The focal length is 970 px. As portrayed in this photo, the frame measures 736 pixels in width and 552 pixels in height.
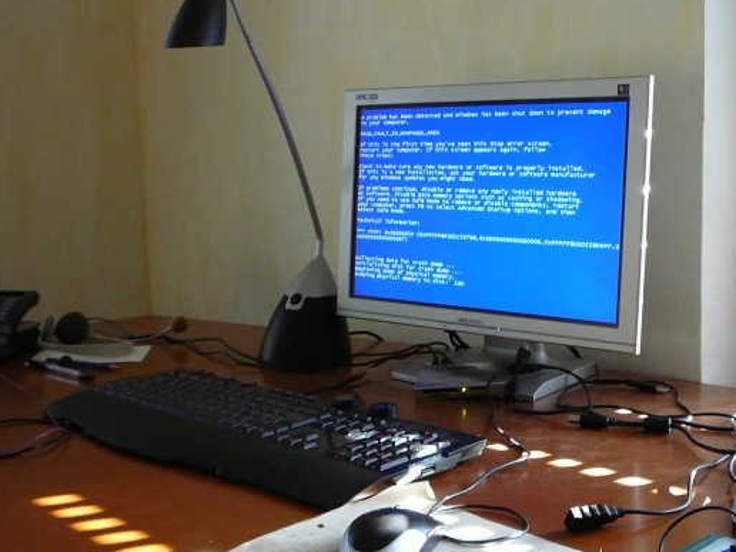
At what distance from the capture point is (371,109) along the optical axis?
1.57 meters

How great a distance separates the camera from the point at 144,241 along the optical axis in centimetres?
245

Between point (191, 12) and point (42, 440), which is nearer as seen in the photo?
point (42, 440)

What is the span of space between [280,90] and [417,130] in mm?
619

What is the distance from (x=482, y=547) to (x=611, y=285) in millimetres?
547

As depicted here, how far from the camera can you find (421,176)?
4.93ft

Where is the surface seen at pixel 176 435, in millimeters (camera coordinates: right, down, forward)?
(-229, 192, 1177)

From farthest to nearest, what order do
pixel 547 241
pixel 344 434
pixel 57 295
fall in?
pixel 57 295
pixel 547 241
pixel 344 434

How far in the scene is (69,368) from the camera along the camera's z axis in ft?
5.40

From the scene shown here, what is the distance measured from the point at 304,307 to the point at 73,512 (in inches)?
26.1

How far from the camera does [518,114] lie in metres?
1.38

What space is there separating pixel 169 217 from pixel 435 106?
108 cm

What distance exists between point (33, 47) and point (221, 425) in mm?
1372

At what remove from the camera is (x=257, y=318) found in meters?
2.14

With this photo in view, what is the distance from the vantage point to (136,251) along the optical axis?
2.43 metres

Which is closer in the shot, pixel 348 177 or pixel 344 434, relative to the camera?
pixel 344 434

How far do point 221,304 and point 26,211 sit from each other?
1.58 ft

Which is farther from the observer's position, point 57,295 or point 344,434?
point 57,295

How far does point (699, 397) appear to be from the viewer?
1336 millimetres

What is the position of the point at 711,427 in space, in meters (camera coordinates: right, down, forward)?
(0.43, 0.19, 1.18)

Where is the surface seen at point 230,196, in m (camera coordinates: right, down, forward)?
(-0.31, -0.18, 2.19)

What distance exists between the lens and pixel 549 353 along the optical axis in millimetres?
1546

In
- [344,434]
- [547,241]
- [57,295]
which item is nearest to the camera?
[344,434]
